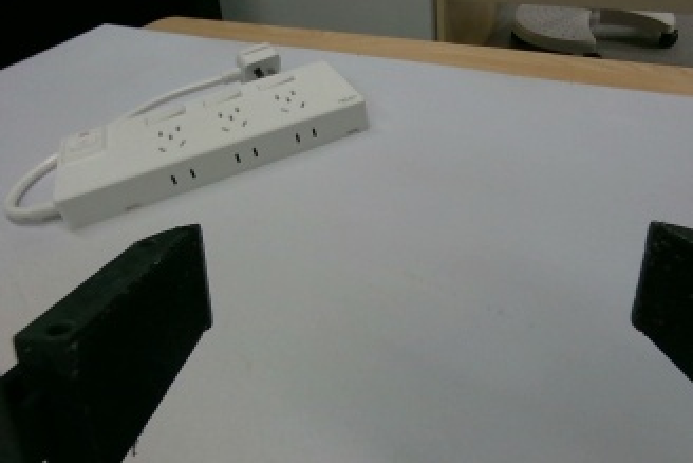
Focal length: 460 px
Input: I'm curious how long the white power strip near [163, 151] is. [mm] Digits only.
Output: 208
